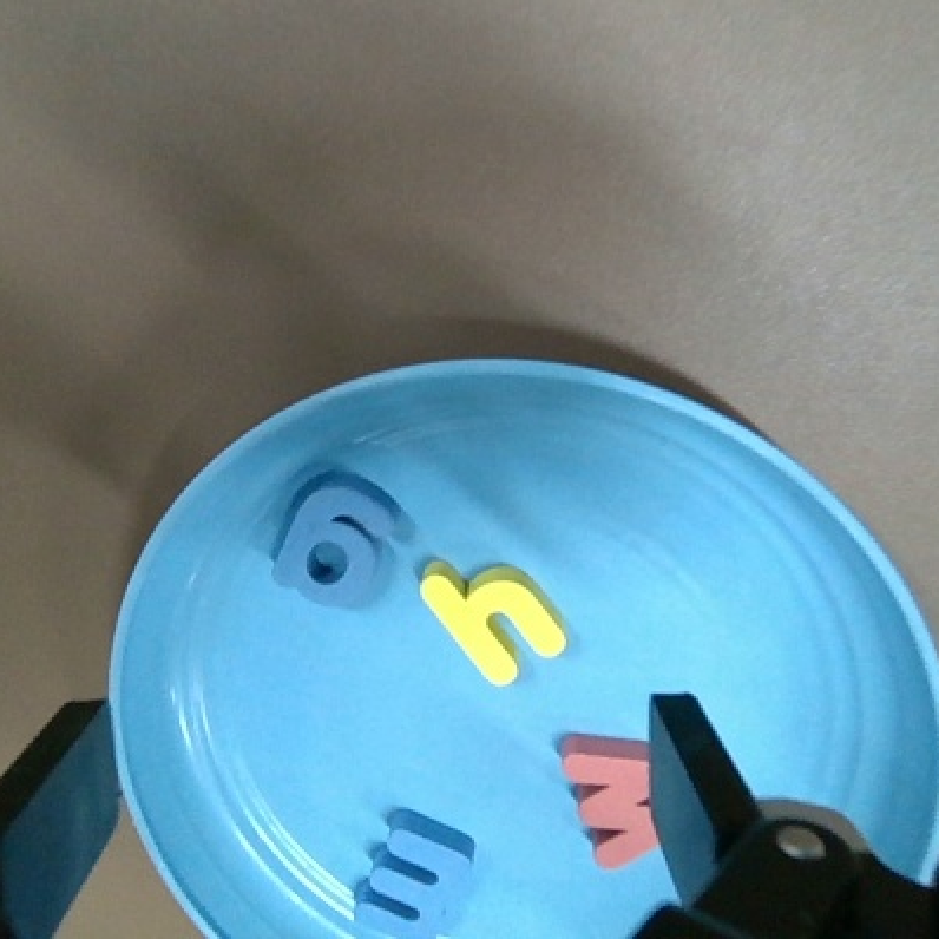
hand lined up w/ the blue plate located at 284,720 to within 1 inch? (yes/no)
no
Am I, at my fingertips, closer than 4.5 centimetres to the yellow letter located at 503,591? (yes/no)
no
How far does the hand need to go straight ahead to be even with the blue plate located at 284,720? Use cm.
about 7.3 centimetres
